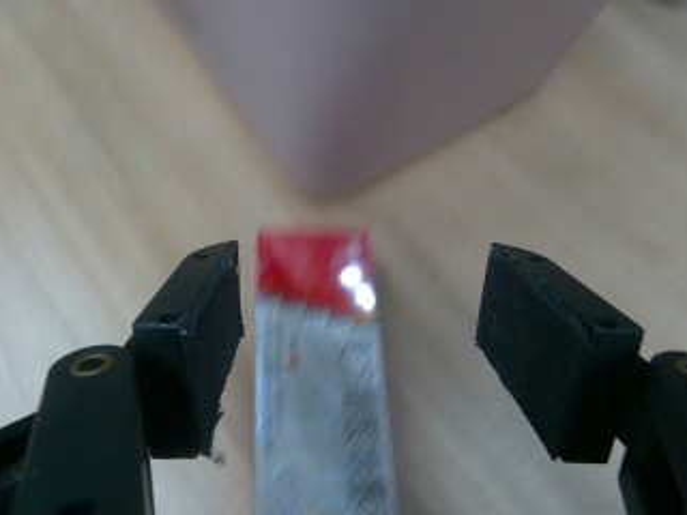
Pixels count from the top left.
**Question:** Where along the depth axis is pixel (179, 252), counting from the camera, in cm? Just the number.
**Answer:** 17.8

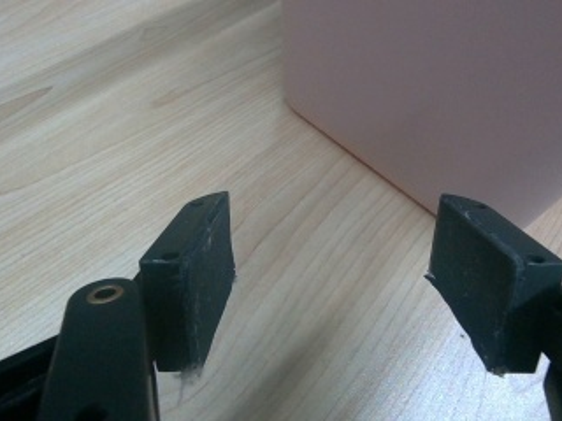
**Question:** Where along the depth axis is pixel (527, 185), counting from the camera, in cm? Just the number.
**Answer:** 14.2

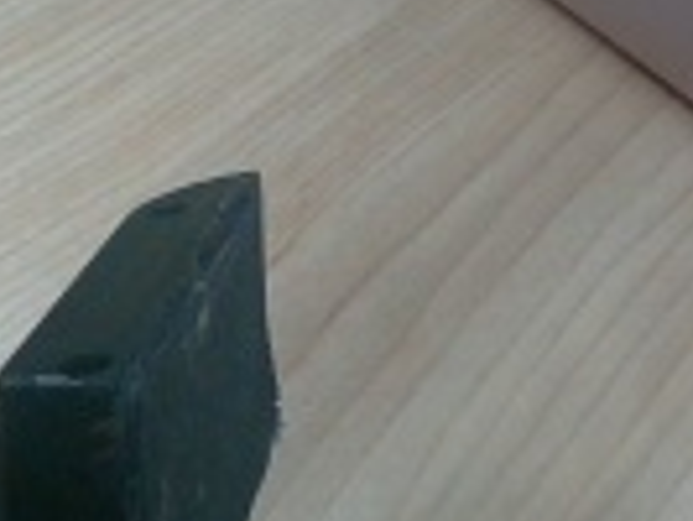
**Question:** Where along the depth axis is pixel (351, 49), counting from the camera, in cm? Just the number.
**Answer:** 20.4

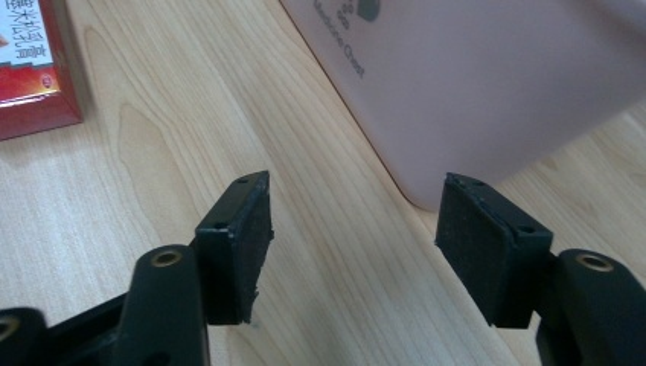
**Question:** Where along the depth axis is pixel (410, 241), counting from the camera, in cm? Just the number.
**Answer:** 17.8

